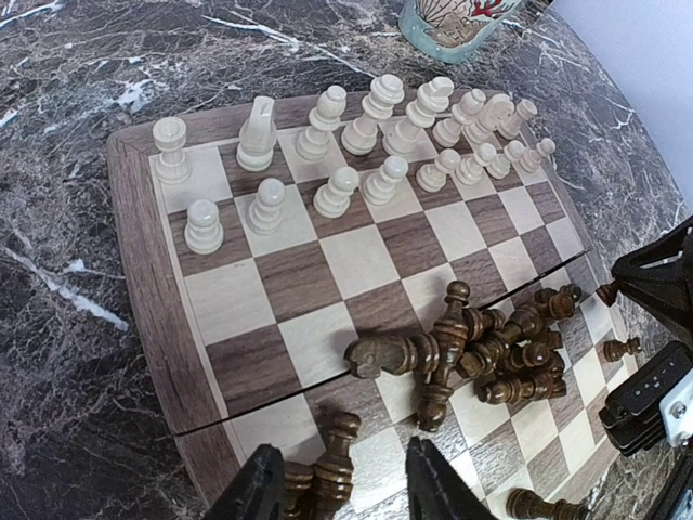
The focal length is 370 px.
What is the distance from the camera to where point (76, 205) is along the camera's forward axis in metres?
0.16

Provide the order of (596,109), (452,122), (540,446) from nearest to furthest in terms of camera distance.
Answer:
1. (540,446)
2. (452,122)
3. (596,109)

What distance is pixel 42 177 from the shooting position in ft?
0.52

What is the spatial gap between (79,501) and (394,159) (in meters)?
0.21

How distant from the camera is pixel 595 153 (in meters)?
0.33

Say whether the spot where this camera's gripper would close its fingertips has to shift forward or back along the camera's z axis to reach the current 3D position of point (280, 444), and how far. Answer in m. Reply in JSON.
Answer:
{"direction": "forward", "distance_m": 0.040}

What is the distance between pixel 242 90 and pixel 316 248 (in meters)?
0.12

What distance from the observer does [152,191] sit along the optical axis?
0.15 m

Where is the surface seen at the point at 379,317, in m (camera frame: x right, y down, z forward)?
(0.019, 0.025, 0.162)

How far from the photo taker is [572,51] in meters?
0.44

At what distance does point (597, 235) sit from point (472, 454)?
0.800ft

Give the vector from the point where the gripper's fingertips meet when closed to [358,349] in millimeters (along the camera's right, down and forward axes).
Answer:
(6, -20, 50)

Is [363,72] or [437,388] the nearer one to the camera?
[437,388]

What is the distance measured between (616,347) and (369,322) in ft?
0.59

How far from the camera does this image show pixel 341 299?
0.525 ft

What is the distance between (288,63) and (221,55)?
0.05m

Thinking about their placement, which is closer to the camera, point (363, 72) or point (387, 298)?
point (387, 298)

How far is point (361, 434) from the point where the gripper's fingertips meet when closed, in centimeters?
5.3

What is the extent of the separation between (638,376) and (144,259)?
218 millimetres

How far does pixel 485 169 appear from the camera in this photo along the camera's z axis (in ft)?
0.72

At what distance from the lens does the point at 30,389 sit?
0.410 ft

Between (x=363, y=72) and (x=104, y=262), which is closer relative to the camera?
(x=104, y=262)

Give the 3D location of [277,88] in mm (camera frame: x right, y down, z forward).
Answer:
(-39, -113, 223)

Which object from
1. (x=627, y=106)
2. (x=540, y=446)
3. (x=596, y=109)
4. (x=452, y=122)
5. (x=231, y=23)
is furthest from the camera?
(x=627, y=106)

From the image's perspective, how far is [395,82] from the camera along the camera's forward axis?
0.15 m

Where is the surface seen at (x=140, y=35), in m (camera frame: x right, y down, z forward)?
(-0.141, -0.162, 0.207)

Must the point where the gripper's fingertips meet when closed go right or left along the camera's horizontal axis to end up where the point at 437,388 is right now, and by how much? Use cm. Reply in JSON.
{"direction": "right", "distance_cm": 3.9}
